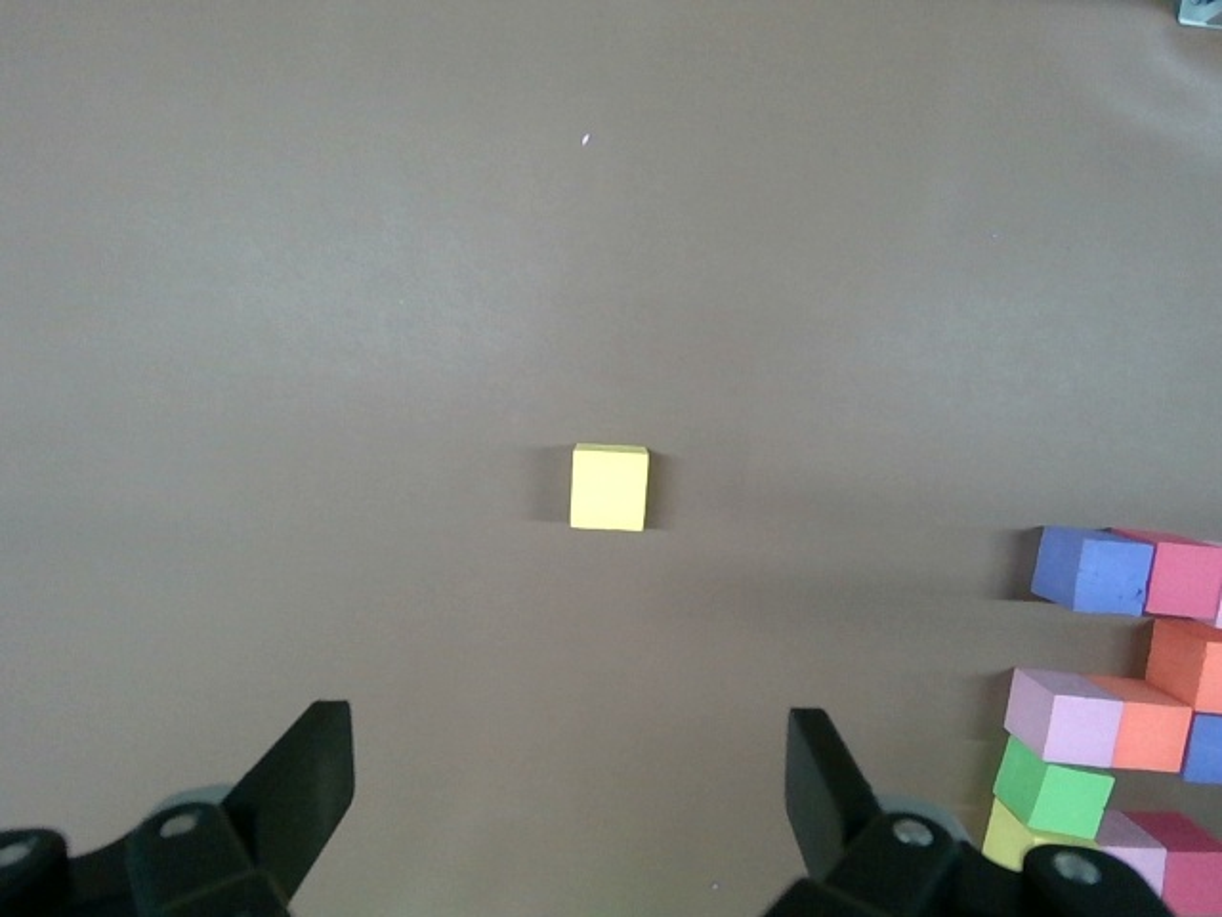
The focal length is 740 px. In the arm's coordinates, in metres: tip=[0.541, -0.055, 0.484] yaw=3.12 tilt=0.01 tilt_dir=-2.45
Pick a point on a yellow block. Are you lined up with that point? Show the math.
Yellow block: at (608, 472)
Going straight down, the gripper lands at: (601, 500)
Error right in the picture ~ 0.006 m
Error up in the picture ~ 0.022 m
Picture right, in the arm's axes = (cos(yaw), sin(yaw)) = (cos(3.12), sin(3.12)) = (-1.000, 0.022)
Picture up, in the arm's axes = (-sin(yaw), cos(yaw)) = (-0.022, -1.000)
Move = error right * picture right + error up * picture up = 0.006 * (-1.000, 0.022) + 0.022 * (-0.022, -1.000) = (-0.006, -0.022) m
New position = tip + move = (0.541, -0.055) + (-0.006, -0.022) = (0.535, -0.077) m
Length of the move = sqrt((-0.006)**2 + (-0.022)**2) = 0.023 m
Lined up (within 0.02 m)? 0.023 >= 0.02, so no
